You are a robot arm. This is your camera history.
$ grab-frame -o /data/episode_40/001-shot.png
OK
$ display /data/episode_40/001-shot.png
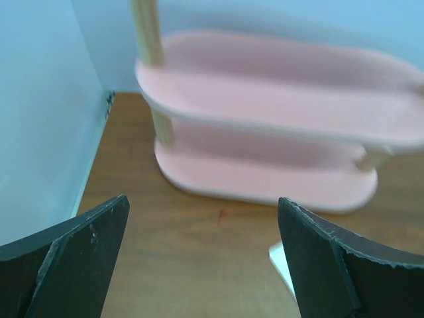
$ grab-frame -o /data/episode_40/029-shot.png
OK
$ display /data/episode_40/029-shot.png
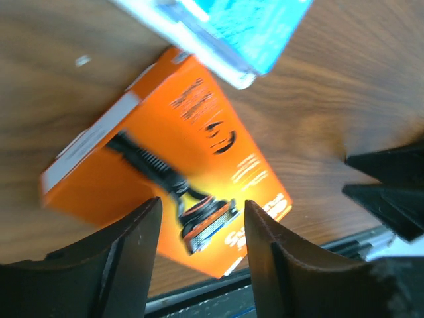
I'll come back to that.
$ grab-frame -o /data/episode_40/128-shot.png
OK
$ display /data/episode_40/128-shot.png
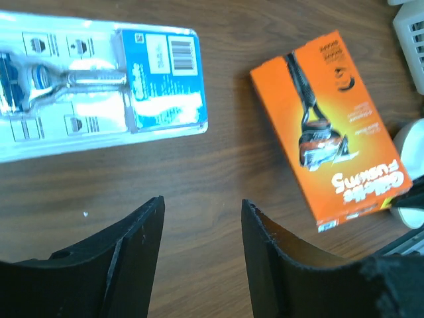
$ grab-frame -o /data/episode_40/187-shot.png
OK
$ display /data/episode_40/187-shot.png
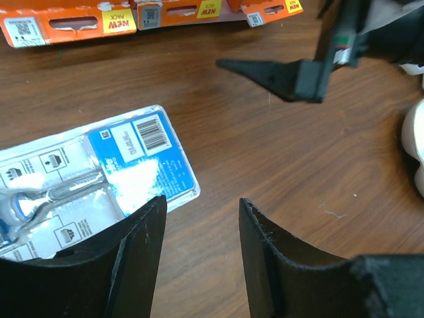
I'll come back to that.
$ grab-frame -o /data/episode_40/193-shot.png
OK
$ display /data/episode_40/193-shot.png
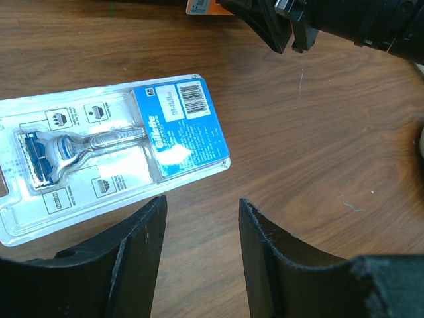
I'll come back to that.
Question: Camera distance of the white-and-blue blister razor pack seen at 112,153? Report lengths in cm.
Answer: 22.0 centimeters.

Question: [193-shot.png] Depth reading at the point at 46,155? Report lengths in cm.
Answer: 18.8 centimeters.

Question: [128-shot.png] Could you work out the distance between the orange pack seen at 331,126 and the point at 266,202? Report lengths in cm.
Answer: 12.4 centimeters.

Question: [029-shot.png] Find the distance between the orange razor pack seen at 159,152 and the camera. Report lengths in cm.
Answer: 13.8 centimeters.

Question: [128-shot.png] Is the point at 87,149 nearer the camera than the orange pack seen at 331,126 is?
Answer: Yes.

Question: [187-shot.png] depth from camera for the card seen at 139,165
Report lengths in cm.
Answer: 22.6 centimeters.

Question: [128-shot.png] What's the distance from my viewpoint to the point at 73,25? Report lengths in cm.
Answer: 20.4 centimeters.

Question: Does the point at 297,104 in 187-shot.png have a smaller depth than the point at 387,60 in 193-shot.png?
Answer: Yes.

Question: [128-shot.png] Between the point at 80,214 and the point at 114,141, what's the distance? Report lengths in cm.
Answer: 6.9 centimeters.

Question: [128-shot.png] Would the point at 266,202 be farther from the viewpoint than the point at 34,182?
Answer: Yes.

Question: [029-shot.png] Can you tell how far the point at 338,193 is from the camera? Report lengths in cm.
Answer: 36.3 centimeters.

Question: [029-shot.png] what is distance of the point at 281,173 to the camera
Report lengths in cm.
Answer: 25.8 centimeters.

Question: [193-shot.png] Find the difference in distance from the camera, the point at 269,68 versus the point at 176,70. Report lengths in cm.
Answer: 6.0 centimeters.

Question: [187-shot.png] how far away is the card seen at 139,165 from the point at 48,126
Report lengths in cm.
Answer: 8.5 centimeters.

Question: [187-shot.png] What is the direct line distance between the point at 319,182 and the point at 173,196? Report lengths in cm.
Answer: 21.5 centimeters.

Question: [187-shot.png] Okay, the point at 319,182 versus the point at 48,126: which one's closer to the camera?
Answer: The point at 48,126.

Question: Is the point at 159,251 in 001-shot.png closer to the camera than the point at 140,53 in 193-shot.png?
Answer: No.

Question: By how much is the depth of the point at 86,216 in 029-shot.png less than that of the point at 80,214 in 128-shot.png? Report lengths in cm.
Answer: 8.6 centimeters.

